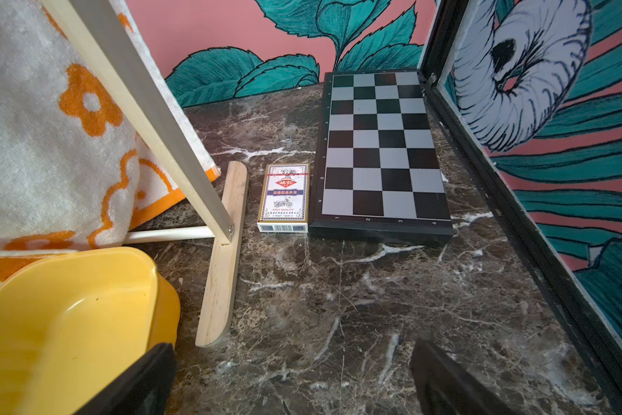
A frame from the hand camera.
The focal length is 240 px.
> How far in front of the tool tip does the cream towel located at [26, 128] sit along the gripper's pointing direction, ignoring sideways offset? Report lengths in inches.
The cream towel is 4.2 in ahead.
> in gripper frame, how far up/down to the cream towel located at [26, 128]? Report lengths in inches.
The gripper's vertical error to the cream towel located at [26, 128], expressed in its own frame, is 2.6 in up.
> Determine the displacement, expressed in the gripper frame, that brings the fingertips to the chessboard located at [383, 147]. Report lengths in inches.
To get to the chessboard: 4.5 in right, 1.2 in up and 9.3 in forward.
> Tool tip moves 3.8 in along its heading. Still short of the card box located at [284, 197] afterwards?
Yes.
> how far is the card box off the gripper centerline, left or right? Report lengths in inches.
Roughly 0.3 in left.
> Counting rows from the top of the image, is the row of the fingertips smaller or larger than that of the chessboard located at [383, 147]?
The row number is larger for the fingertips.
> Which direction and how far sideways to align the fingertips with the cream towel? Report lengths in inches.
Best guess: 7.1 in left.
